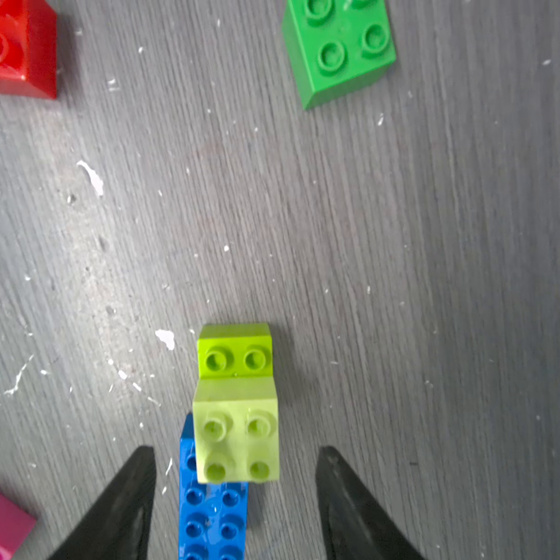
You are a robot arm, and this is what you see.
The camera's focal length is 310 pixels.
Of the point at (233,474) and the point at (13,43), the point at (233,474) is higher.
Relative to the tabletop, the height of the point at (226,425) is 4.1 cm.
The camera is 14.3 cm above the tabletop.
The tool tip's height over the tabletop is 5.8 cm.
